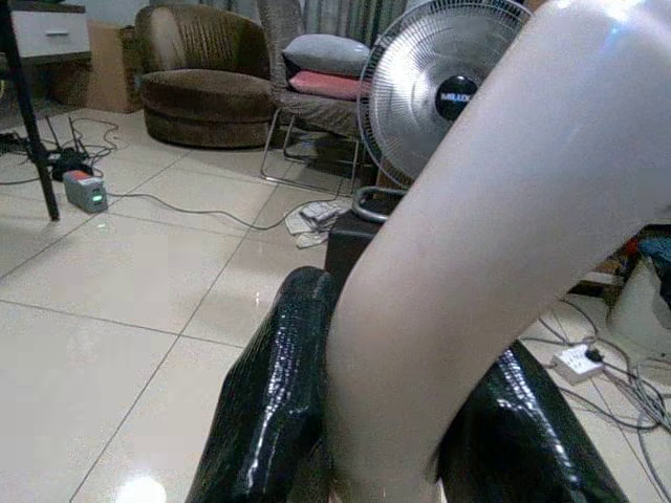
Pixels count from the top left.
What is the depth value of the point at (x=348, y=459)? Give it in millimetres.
67 mm, roughly.

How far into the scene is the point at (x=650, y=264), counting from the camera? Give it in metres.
About 1.079 m.

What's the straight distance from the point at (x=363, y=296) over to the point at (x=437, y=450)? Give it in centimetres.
The distance is about 2.7 cm.

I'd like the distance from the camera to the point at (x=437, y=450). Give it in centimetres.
That's 6.5 cm.

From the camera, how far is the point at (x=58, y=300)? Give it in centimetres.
I'd say 99.3 cm.

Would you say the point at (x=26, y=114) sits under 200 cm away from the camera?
Yes

